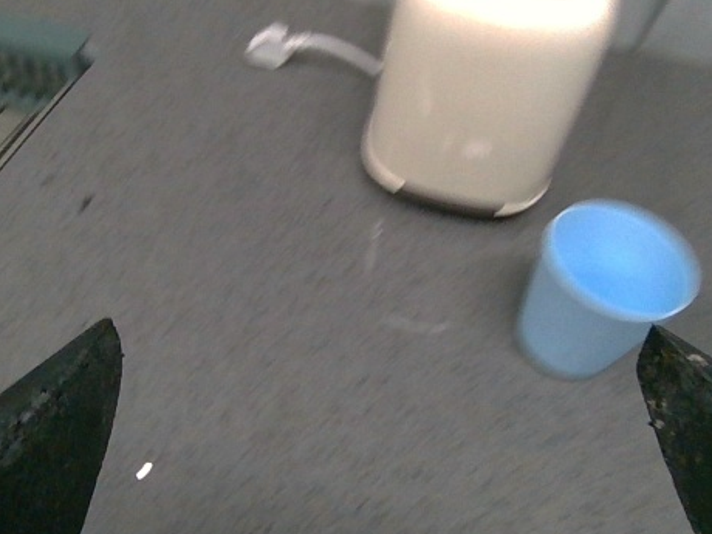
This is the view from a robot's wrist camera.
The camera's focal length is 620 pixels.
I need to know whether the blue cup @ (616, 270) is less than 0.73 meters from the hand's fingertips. Yes.
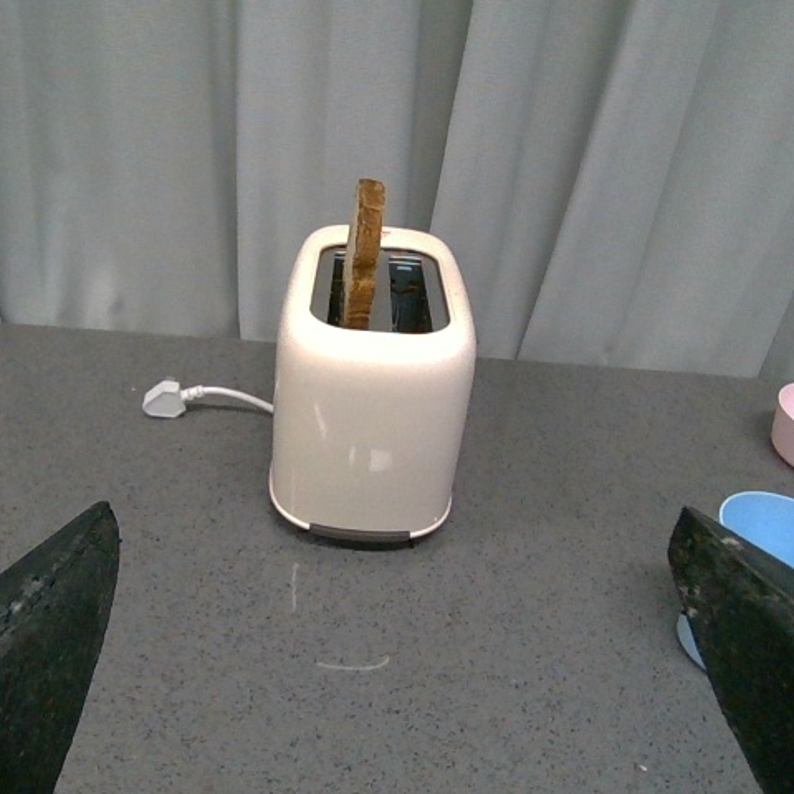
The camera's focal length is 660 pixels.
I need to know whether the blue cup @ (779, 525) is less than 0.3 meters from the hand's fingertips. No.
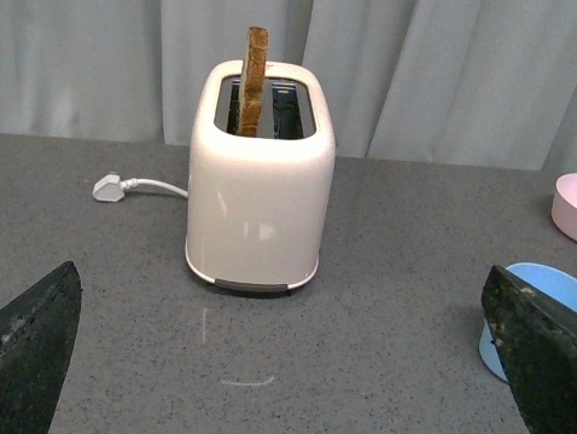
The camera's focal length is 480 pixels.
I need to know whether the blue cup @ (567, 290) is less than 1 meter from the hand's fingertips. Yes.
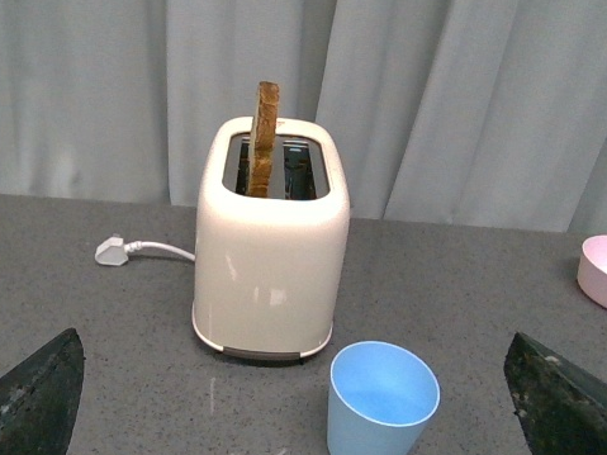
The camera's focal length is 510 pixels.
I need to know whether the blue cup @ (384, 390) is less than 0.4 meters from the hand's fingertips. Yes.
